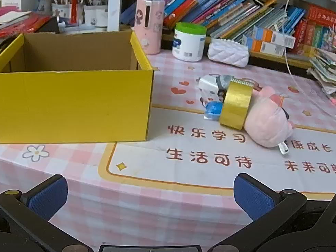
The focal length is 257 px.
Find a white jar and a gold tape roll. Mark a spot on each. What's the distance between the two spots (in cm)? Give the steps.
White jar: pixel (188, 42), depth ≈ 72.3 cm
Gold tape roll: pixel (236, 102), depth ≈ 42.8 cm
Difference in the image plane ≈ 19.4 cm
Depth difference = 72.3 - 42.8 = 29.5 cm
Total distance = √(difference in the image plane² + depth difference²) = √(19.4² + 29.5²) = 35.3 cm
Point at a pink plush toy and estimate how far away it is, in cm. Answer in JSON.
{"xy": [267, 121], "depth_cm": 39.1}
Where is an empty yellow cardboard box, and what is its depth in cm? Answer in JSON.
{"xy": [68, 97], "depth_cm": 34.2}
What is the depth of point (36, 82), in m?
0.32
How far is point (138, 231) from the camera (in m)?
0.35
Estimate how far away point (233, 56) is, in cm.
74.6
